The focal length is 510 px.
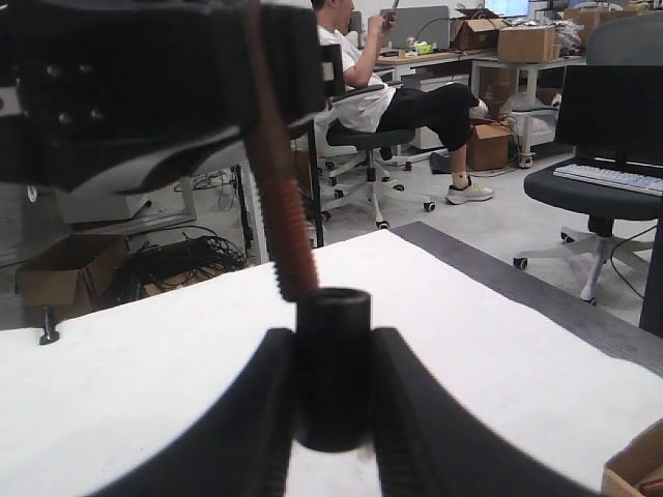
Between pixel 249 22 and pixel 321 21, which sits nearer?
pixel 249 22

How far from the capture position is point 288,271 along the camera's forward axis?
0.349 feet

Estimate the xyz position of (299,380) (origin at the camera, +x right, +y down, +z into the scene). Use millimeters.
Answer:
(-7, 33, 109)

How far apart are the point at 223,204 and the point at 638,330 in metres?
2.82

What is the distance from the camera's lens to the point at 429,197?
9.995 ft

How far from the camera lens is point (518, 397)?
1.590 feet

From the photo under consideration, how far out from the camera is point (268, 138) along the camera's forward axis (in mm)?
101

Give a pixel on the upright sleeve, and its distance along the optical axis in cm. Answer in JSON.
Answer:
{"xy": [332, 357], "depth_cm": 10.8}

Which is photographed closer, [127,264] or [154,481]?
[154,481]

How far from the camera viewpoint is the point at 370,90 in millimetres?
2422

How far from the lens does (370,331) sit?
0.11 meters

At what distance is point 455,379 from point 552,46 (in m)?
3.16

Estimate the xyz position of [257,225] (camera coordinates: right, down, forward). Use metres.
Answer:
(-0.299, 0.001, 2.029)

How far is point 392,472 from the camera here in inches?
3.59

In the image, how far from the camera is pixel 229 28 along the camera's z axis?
0.313 ft

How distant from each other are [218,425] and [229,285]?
0.67 metres

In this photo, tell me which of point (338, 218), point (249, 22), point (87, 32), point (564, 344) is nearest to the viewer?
point (249, 22)

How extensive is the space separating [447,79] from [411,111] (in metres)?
1.30
